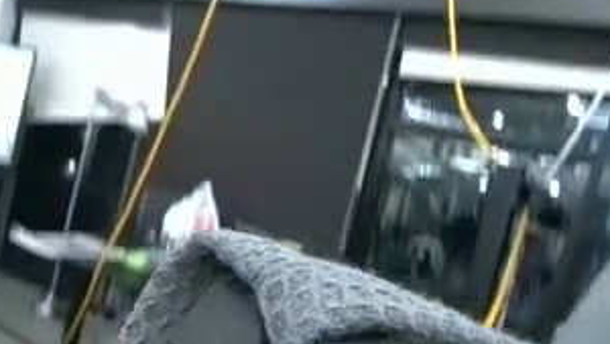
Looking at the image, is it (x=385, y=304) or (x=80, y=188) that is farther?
(x=80, y=188)

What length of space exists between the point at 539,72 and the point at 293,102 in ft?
3.626

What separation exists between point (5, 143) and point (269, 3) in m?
1.738

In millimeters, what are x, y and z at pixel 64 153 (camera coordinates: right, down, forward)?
(-1476, -113, 3848)

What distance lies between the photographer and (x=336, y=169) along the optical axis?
326.9 cm

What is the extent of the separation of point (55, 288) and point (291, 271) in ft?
15.618

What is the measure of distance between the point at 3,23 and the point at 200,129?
5.525 feet

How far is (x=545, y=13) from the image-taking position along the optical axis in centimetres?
301.6

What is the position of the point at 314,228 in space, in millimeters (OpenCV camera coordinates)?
(28, 278, 3270)

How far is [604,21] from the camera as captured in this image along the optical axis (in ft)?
9.670

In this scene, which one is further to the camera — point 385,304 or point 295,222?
point 295,222

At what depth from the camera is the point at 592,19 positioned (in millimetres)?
2960

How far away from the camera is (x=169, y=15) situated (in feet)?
11.997

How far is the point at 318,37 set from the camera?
3.369 meters

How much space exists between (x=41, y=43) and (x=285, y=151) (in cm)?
178.4

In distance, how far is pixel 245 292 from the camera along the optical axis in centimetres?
8.9

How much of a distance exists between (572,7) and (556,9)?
6.0 cm

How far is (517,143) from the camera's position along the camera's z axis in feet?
9.971

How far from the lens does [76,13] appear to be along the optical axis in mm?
3857

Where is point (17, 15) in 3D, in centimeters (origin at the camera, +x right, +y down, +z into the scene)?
(-186.3, -102.0, 402.2)

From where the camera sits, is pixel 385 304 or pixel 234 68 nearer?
pixel 385 304
